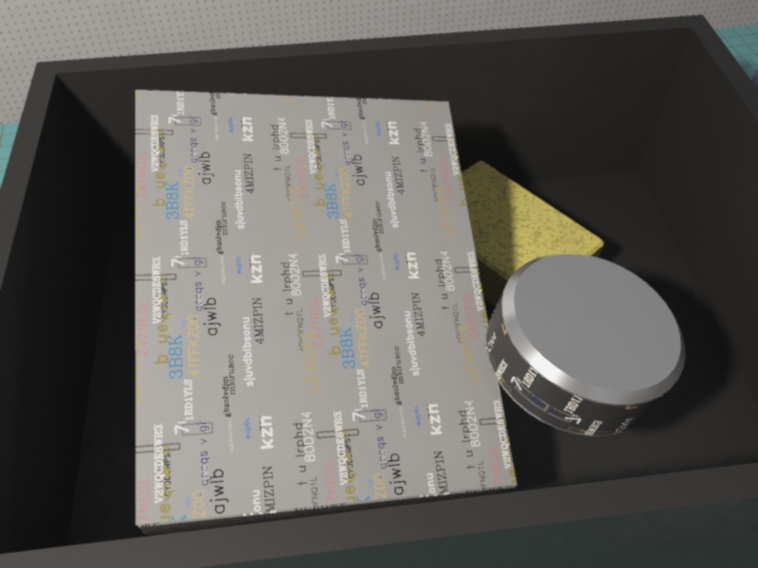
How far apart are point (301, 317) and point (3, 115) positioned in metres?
0.67

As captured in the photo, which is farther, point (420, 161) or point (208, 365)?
point (420, 161)

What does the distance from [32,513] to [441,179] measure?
0.25 meters

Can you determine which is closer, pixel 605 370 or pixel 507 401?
pixel 605 370

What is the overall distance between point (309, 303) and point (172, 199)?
8.0cm

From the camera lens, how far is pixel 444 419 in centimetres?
33.2

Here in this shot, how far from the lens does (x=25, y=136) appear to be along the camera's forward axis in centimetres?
38.0

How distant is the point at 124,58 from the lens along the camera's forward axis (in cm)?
42.4

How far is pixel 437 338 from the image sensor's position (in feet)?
1.14

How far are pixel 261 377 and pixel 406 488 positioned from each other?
0.260ft

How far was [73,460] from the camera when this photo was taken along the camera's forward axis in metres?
0.38

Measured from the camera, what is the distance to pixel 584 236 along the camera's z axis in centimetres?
44.3

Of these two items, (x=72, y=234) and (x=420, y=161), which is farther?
(x=72, y=234)

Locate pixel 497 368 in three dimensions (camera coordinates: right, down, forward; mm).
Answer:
(54, 38, 332)

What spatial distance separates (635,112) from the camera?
1.609 ft

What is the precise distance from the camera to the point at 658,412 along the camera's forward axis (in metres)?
0.41

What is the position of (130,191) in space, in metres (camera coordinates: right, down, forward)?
(-0.166, -0.062, 0.490)
